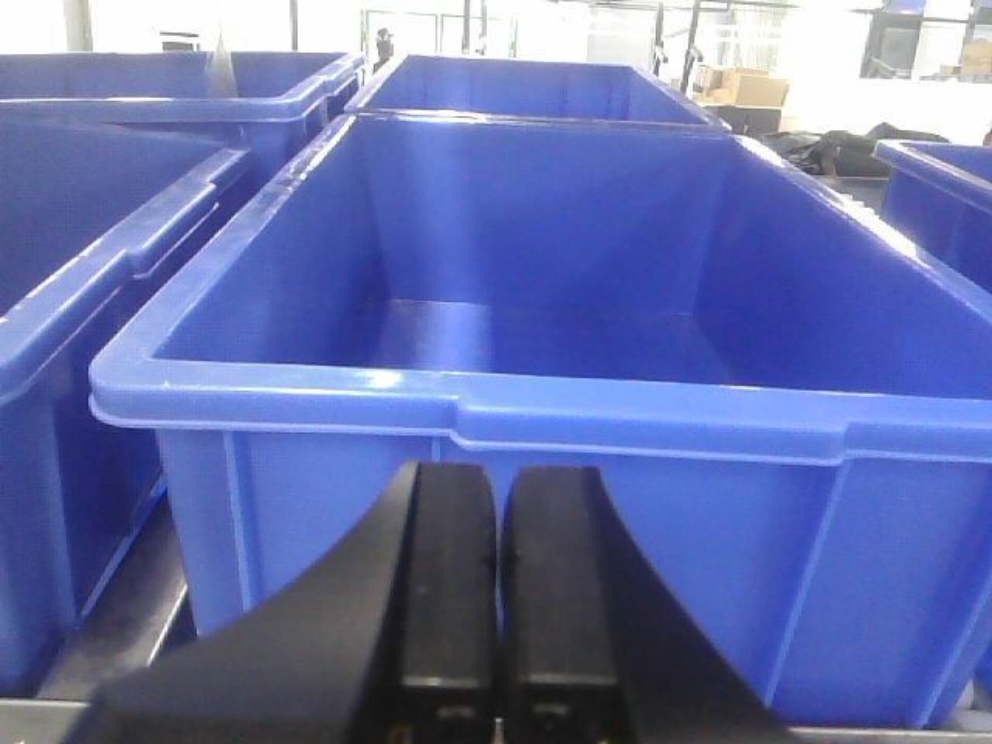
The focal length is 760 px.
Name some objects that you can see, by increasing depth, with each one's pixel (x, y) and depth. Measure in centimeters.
1. blue plastic bin: [786, 405]; 24.5 cm
2. blue plastic bin: [93, 220]; 54.7 cm
3. blue plastic bin: [940, 196]; 56.9 cm
4. blue plastic bin: [134, 95]; 84.1 cm
5. blue plastic bin: [408, 82]; 101.4 cm

